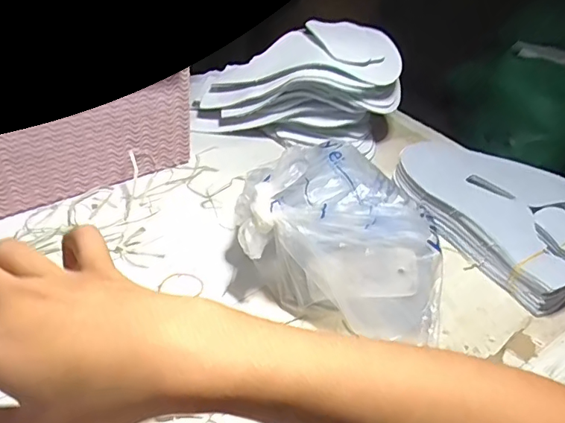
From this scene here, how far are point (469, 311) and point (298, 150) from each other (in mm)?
254

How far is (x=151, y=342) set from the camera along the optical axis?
224 millimetres

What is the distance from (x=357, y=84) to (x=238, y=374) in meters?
0.52

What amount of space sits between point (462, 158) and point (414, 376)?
550mm

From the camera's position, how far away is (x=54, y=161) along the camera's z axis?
1.901 ft

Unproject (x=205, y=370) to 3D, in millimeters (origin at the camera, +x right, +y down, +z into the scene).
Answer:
(-33, 69, 220)

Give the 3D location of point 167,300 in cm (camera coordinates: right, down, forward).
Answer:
(-5.6, 4.3, 24.8)

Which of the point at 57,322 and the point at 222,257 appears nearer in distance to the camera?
the point at 57,322

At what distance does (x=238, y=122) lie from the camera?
76.2 centimetres

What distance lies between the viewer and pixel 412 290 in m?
0.48

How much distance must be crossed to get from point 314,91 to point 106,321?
0.53m

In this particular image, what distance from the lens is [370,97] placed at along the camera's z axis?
28.23 inches

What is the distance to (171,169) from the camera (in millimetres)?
687

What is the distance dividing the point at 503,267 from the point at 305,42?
400mm

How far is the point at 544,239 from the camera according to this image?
1.942 feet

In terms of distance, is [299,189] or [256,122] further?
[256,122]

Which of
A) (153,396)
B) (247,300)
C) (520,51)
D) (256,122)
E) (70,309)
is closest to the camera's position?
(153,396)

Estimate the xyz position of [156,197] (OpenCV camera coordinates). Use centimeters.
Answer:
(-15.8, -1.7, 63.4)

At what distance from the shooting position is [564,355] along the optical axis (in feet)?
1.65

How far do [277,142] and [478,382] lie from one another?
0.57m

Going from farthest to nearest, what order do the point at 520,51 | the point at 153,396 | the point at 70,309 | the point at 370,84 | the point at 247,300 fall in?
the point at 520,51
the point at 370,84
the point at 247,300
the point at 70,309
the point at 153,396

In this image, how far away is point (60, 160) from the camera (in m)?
0.58
